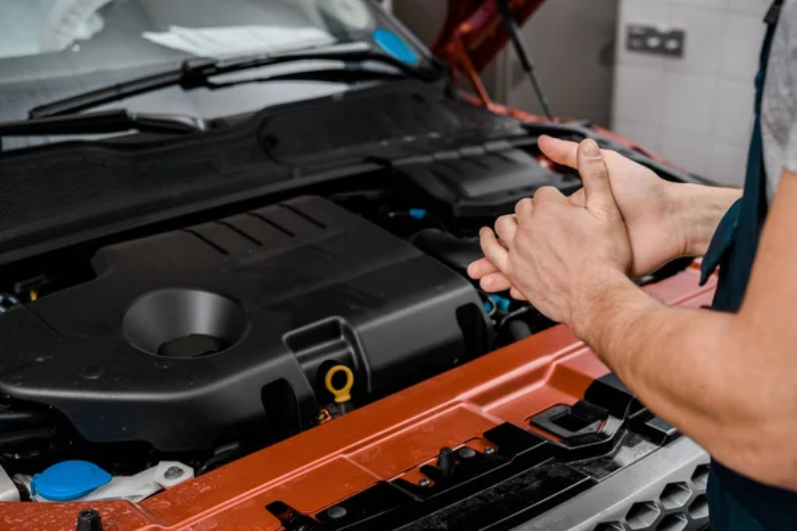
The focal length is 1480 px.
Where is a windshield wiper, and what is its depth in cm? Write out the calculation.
Pixel: (225, 67)
Edge pixels: (29, 114), (432, 63)
Apparent size = √((432 − 29)² + (114 − 63)²) = 406 px
Actual size ≈ 51.0 cm
Distance = focal length × actual size ÷ apparent size = 1480 × 51.0 ÷ 406 = 185.9 cm
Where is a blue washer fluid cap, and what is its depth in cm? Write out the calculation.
Pixel: (69, 481)
Edge pixels: (31, 486), (109, 474)
Apparent size = √((109 − 31)² + (486 − 474)²) = 79 px
Actual size ≈ 7.0 cm
Distance = focal length × actual size ÷ apparent size = 1480 × 7.0 ÷ 79 = 131.1 cm
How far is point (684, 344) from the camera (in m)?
1.036
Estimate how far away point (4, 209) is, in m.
1.619
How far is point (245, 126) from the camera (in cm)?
185.7
